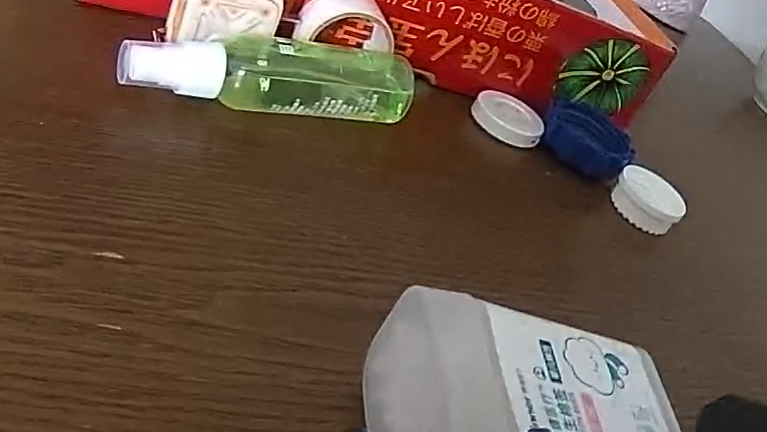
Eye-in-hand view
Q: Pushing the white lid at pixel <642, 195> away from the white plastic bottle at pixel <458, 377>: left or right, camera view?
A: Right
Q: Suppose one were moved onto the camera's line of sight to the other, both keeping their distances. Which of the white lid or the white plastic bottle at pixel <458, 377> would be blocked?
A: The white lid
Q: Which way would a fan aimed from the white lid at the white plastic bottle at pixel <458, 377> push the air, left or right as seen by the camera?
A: Left
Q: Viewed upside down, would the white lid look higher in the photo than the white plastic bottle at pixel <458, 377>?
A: No
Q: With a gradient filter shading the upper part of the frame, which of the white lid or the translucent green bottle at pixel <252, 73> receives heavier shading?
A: The translucent green bottle
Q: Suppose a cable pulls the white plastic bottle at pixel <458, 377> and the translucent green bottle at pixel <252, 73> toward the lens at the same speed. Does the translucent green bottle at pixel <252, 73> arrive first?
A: No
